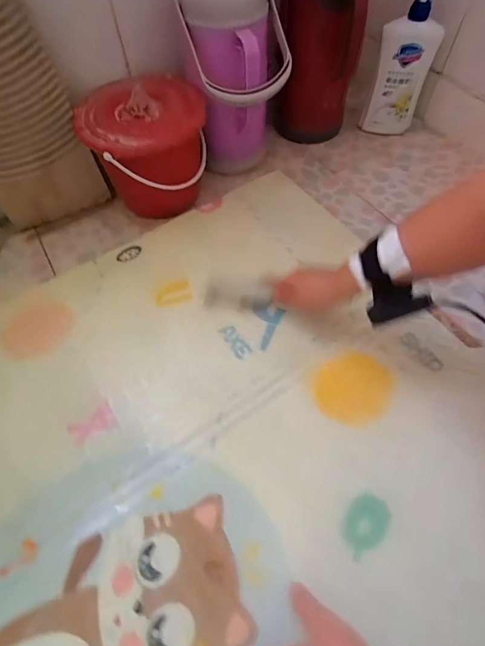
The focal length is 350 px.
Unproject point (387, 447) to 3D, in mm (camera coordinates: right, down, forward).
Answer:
(193, 166, 479)

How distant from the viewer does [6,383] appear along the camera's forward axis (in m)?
0.532

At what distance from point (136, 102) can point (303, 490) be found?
653 millimetres

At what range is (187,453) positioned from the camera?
47.2cm

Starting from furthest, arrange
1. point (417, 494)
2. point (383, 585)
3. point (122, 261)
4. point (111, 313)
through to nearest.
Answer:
1. point (122, 261)
2. point (111, 313)
3. point (417, 494)
4. point (383, 585)

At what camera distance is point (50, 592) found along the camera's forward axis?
1.340ft

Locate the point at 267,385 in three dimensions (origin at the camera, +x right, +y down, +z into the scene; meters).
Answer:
(0.036, 0.090, 0.518)

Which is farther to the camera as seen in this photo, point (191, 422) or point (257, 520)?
point (191, 422)

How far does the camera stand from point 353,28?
60.0 cm

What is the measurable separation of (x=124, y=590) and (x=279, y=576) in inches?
6.85

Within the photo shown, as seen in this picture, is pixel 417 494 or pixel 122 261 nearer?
pixel 417 494

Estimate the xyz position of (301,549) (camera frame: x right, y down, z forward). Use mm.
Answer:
(67, 262, 419)

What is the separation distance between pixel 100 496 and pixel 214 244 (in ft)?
1.388

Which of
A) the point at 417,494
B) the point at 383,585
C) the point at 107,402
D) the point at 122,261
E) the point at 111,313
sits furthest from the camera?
the point at 122,261

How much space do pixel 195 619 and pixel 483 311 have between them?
60.0cm

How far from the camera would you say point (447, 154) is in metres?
0.796

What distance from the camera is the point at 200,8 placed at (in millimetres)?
540

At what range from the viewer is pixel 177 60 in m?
0.600

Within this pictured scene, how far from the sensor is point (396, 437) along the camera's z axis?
48.3 centimetres

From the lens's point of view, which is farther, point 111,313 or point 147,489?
point 111,313

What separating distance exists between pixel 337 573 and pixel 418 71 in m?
0.911

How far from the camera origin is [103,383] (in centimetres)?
51.9

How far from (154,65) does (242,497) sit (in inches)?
28.71
